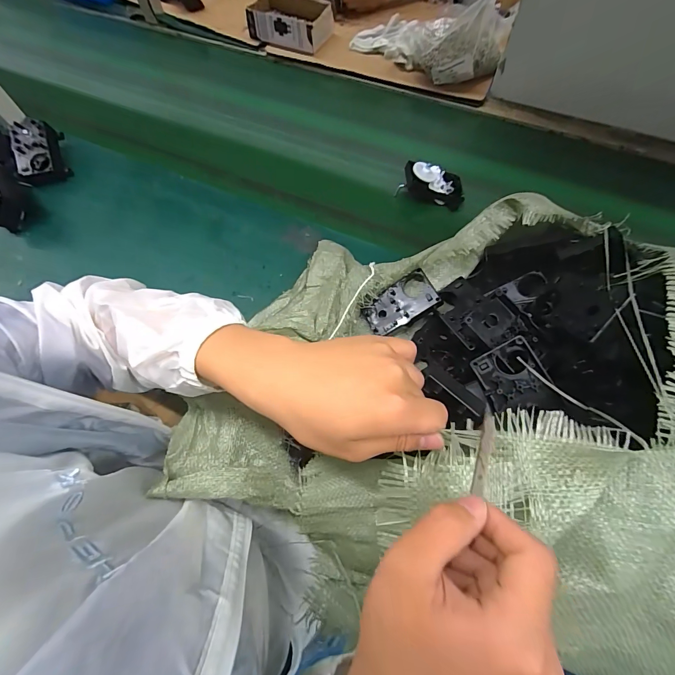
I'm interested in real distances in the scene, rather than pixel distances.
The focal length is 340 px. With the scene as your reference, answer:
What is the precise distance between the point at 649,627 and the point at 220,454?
1.212 feet

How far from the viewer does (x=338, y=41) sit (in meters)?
0.813

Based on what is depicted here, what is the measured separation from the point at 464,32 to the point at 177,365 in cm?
85.0

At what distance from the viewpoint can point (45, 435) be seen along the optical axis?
25.2cm

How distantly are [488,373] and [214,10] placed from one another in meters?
1.154

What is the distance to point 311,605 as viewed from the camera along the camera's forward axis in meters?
0.351

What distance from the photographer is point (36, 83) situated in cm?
78.3

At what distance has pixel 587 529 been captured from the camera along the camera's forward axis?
24.3 cm

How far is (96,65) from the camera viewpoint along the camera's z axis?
82.6 centimetres

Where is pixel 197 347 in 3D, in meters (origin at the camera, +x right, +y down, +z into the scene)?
(-0.109, 0.008, 0.267)

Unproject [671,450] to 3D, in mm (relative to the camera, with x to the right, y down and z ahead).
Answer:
(239, 81, 246)

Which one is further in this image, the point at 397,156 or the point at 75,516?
the point at 397,156

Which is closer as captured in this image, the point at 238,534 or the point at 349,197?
the point at 238,534

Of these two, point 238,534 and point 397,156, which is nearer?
point 238,534

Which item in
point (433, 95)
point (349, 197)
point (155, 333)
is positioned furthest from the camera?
point (433, 95)

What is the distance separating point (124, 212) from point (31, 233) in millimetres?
168

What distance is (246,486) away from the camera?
336 mm

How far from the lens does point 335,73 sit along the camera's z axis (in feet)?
2.541

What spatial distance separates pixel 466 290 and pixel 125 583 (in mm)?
450

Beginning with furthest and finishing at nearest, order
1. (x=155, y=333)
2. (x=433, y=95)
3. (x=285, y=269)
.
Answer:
(x=433, y=95) → (x=285, y=269) → (x=155, y=333)

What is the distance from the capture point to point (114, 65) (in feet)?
2.716

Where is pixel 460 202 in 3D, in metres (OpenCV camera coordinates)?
(0.215, -0.236, 0.603)

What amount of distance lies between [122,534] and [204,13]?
1.192m
